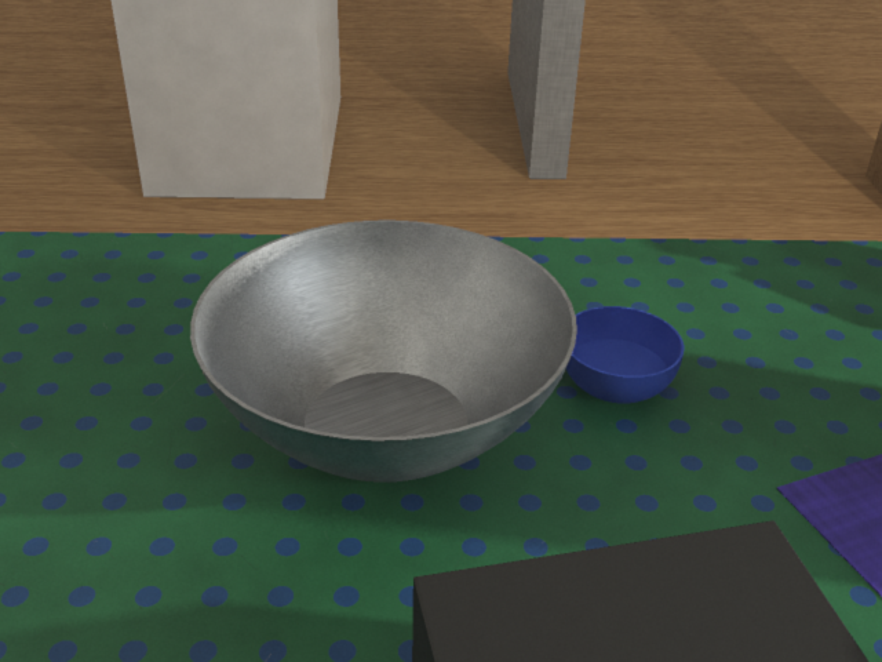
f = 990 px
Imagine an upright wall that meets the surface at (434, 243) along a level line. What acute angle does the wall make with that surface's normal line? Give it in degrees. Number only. 72
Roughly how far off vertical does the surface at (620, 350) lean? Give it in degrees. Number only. 90
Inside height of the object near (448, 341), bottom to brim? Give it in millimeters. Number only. 54
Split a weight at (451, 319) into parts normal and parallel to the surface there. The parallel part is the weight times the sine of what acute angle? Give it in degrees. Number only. 50
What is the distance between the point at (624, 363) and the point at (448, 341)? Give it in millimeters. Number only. 81
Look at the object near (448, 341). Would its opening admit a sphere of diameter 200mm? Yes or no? No.
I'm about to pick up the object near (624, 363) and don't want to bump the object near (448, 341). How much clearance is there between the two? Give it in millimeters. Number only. 26
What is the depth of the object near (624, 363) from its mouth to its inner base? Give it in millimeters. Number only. 15
